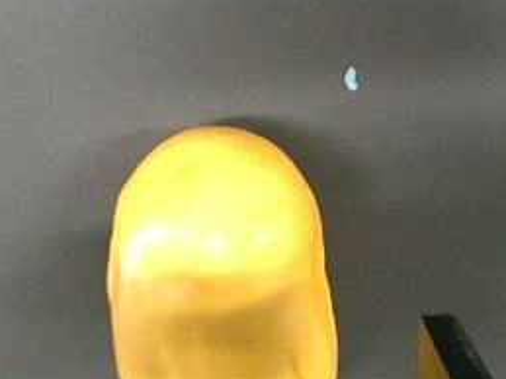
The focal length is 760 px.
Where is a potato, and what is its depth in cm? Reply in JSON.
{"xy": [219, 294], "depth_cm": 17.6}
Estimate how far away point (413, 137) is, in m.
0.220
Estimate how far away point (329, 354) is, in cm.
19.0
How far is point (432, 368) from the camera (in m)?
0.140
